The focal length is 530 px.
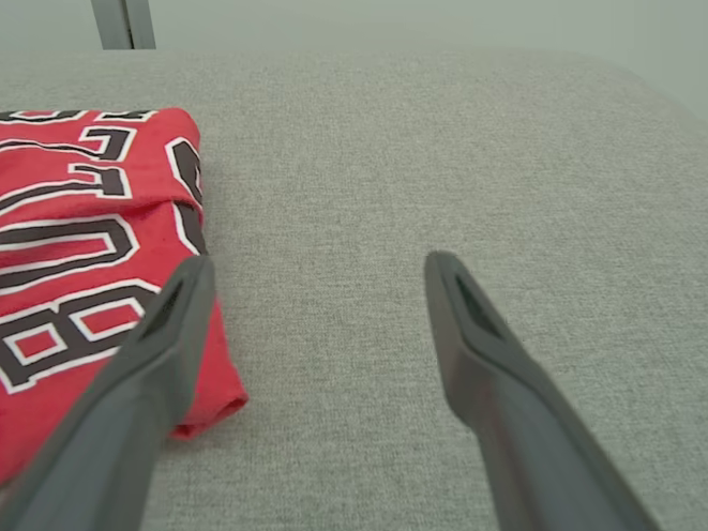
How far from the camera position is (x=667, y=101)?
422 mm

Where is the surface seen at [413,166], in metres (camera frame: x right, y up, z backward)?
(0.033, 0.056, -0.299)

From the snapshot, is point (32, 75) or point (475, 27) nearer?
point (32, 75)

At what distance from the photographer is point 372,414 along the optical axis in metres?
0.191

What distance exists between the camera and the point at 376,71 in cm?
40.3

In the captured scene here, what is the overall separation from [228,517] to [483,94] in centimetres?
32.3

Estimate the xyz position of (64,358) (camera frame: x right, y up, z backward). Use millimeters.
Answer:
(-90, -29, -158)

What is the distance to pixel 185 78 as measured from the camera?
0.367 metres

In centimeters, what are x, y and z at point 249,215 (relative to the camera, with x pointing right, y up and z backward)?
(-5.1, 2.4, -25.4)

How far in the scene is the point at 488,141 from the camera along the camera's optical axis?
1.078 feet

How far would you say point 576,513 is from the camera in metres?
0.065

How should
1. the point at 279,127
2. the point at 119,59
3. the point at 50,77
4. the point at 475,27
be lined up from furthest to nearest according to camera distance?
the point at 475,27 > the point at 119,59 > the point at 50,77 > the point at 279,127

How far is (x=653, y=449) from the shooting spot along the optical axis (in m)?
0.197

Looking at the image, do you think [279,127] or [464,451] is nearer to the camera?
[464,451]

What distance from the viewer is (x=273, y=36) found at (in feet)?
2.346

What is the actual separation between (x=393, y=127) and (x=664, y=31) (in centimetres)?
66.1

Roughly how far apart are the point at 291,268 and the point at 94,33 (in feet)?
2.111

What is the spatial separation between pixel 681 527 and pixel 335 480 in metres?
0.109

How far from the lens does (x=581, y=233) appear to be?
0.891 ft

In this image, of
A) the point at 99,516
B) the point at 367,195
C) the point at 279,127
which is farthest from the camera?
the point at 279,127

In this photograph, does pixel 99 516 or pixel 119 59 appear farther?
pixel 119 59

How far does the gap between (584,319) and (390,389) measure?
0.091 meters
